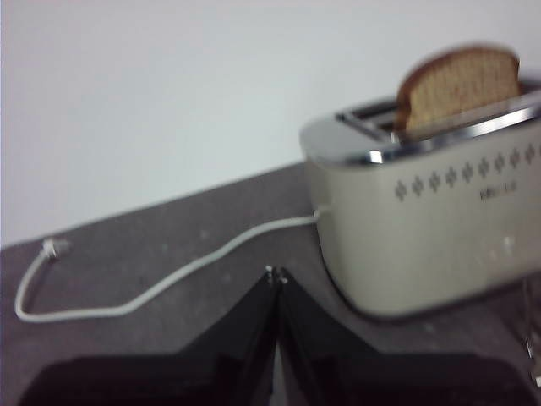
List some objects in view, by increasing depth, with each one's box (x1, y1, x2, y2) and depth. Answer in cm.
1. bread slice: [394, 46, 521, 131]; 30.2 cm
2. cream toaster: [300, 81, 541, 318]; 30.5 cm

